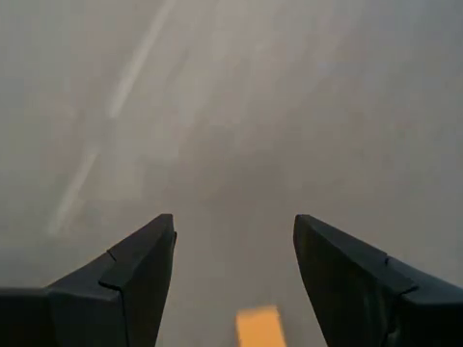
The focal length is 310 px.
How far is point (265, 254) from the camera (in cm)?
22.3
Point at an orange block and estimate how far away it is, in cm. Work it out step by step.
Position in the image: (258, 326)
Edge pixels: (237, 332), (281, 325)
Size in pixels = sqrt((281 - 237)**2 + (332 - 325)**2) = 45 px
Actual size ~ 3.3 cm
Depth = focal length * actual size / size in pixels = 310 * 3.3 / 45 = 22.7 cm
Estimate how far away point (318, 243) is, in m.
0.084
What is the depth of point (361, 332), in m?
0.066
